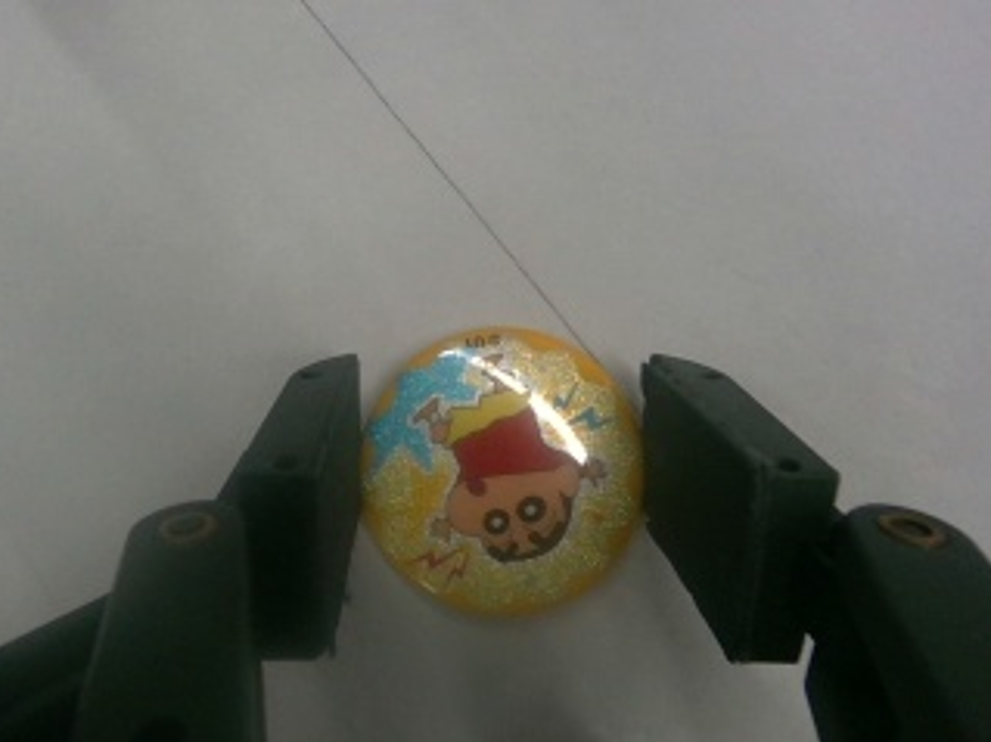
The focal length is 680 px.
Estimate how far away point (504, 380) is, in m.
0.087
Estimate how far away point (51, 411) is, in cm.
11.1
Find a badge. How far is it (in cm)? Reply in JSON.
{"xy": [501, 448], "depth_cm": 8.6}
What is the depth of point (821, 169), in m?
0.116
